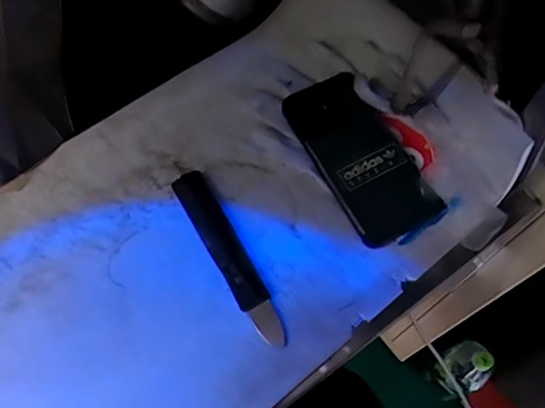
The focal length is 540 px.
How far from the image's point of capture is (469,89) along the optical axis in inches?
18.13

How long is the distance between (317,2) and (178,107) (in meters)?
0.175

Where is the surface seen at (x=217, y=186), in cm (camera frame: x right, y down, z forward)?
(-4.9, -1.6, 49.0)

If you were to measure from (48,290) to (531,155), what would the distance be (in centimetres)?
40.4

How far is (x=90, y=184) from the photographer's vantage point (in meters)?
0.480

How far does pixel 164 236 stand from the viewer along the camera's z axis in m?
0.468

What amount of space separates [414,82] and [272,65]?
13.9 centimetres

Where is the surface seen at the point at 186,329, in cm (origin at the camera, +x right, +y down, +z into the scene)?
(-6.9, 10.1, 43.6)

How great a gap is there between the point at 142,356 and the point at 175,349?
2.6 cm

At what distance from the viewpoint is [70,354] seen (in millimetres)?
422

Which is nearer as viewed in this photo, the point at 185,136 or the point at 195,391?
the point at 195,391

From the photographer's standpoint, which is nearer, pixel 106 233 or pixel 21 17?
pixel 21 17

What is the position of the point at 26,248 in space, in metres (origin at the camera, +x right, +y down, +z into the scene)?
(-0.206, 0.038, 0.454)

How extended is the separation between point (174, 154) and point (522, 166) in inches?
11.84

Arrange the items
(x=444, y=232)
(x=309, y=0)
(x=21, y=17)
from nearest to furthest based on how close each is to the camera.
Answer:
(x=21, y=17), (x=444, y=232), (x=309, y=0)

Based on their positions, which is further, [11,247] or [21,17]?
[11,247]

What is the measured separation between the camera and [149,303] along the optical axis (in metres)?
0.444

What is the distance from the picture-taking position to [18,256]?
0.451 meters

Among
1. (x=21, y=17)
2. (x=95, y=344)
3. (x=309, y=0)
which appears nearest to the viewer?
(x=21, y=17)

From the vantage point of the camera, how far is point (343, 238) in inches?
18.57

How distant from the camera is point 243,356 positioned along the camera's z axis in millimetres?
427

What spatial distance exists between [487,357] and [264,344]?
26.29 inches

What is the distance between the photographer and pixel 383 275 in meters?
0.465
